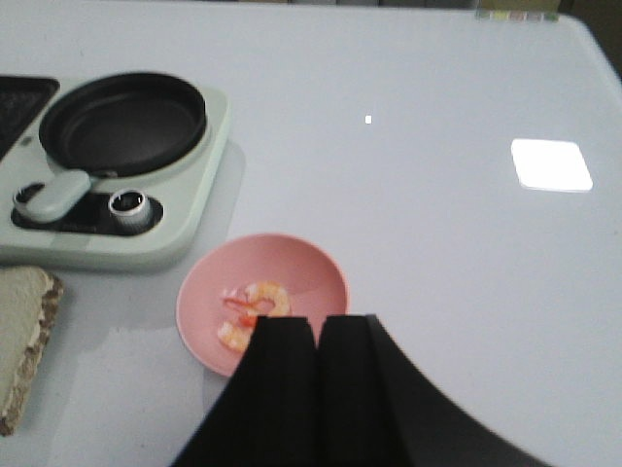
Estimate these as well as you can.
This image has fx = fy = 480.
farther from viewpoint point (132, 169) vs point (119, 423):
point (132, 169)
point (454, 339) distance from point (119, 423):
28 centimetres
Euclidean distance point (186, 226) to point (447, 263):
25 centimetres
